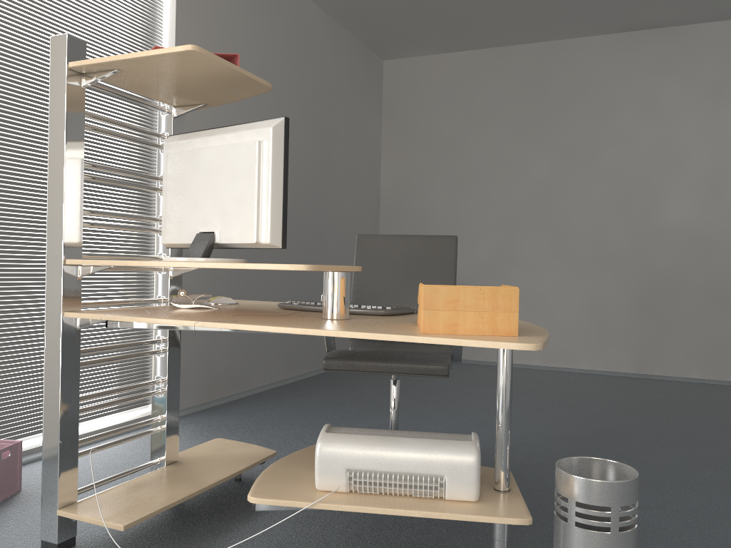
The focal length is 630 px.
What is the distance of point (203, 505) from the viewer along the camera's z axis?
2319 millimetres

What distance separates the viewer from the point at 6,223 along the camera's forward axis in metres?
2.73

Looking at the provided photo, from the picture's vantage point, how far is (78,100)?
1934mm

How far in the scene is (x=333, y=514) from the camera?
2.26 m

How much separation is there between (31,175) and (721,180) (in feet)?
16.5

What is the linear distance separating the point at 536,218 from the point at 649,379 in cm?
169

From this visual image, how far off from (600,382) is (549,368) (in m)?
0.62

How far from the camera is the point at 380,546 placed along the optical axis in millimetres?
2014

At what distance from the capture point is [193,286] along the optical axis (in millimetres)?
3772

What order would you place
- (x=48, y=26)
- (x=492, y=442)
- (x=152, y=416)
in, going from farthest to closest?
(x=492, y=442) > (x=48, y=26) > (x=152, y=416)

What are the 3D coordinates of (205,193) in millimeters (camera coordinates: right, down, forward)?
(-482, -245, 1913)

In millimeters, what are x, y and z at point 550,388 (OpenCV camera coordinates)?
(1412, 873, 4824)

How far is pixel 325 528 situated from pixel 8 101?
221cm

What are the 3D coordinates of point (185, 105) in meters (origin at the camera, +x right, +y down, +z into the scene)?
(-0.66, -0.61, 2.30)

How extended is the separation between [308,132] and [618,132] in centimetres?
271

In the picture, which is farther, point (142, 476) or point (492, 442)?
point (492, 442)

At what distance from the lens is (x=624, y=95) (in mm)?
5505

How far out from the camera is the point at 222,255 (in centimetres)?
403

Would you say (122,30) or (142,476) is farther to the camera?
(122,30)

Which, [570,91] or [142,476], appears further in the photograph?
[570,91]

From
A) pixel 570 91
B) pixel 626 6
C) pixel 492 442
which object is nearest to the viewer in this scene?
pixel 492 442

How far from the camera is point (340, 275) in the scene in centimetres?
183

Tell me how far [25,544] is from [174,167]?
1263 mm
